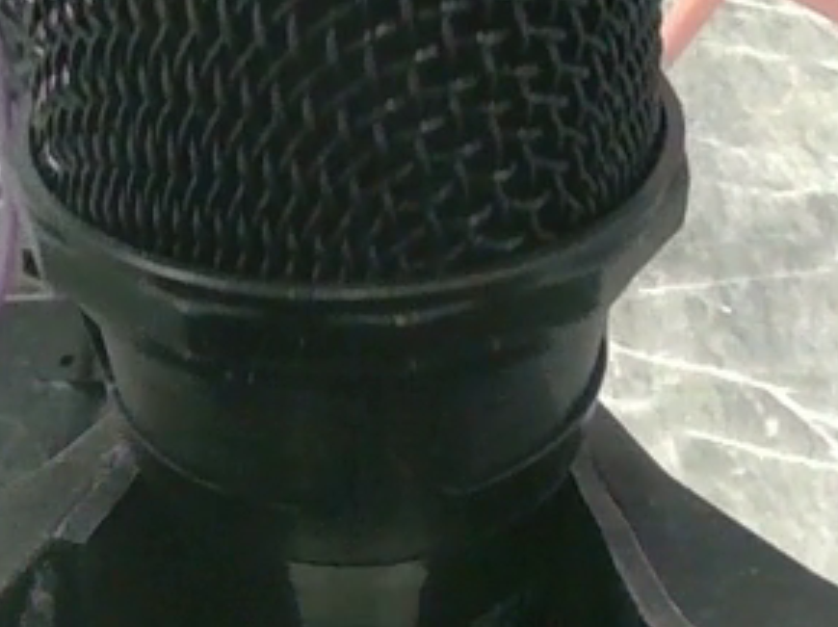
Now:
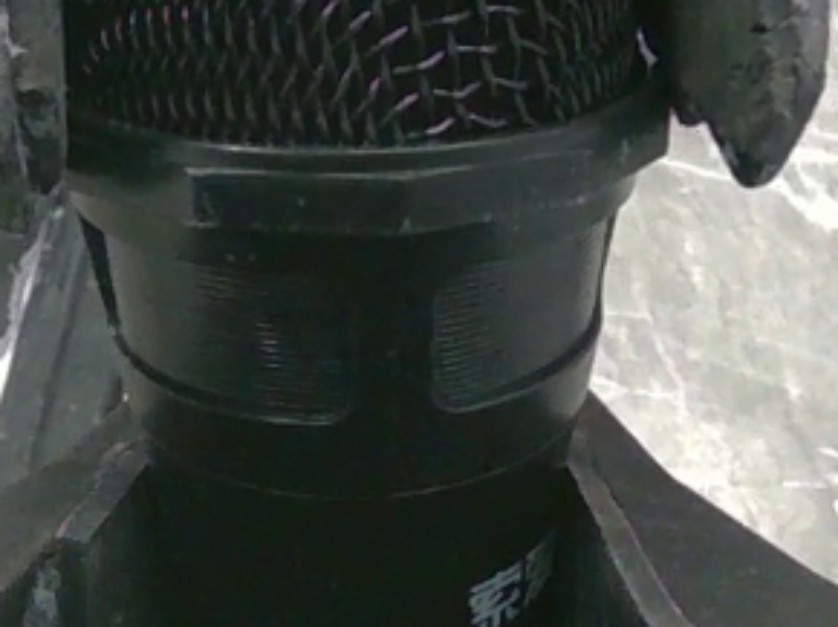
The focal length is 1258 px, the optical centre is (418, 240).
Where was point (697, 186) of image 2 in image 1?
[753, 467]
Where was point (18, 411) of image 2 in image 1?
out of view
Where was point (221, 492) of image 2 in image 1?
on the gripper
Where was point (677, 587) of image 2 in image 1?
on the gripper
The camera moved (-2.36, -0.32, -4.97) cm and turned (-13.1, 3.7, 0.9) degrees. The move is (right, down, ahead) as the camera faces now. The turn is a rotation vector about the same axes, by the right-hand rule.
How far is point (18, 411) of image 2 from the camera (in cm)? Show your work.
Match in image 1: out of view, so can't triangulate
Depth ≈ 49.1 cm
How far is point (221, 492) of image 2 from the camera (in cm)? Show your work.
Match in image 1: it moves with the camera, so can't triangulate
Depth ≈ 10.3 cm
